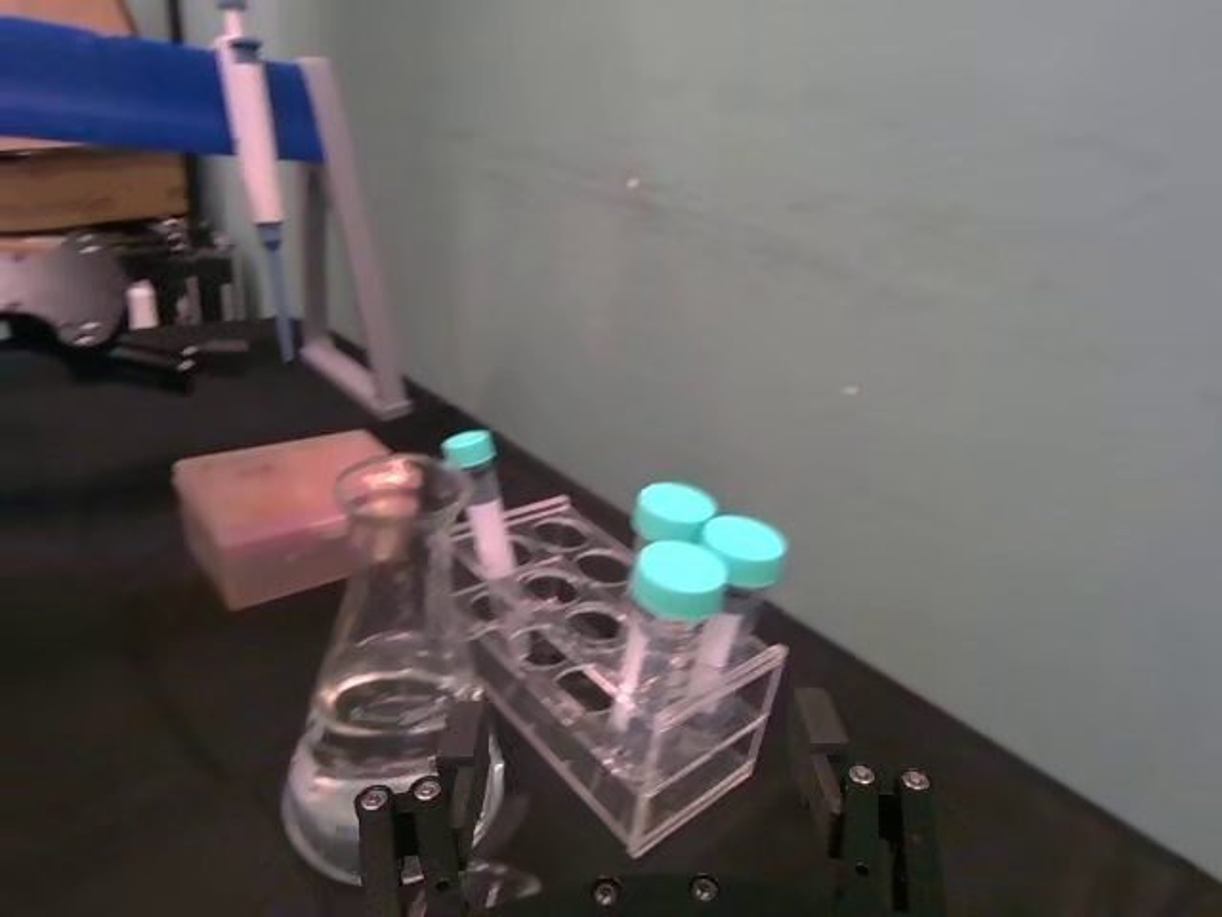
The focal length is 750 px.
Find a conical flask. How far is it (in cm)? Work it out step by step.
Pixel: (396, 663)
Endpoints: (326, 659), (478, 685)
Size in pixels = √((478 - 326)² + (685 - 659)²) = 154 px
Real size ≈ 5.7 cm
Depth = focal length × real size / size in pixels = 750 × 5.7 / 154 = 27.8 cm
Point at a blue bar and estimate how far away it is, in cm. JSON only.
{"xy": [73, 85], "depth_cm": 45.7}
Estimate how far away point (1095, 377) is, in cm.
55.5
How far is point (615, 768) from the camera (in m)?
0.303
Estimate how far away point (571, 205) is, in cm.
90.2
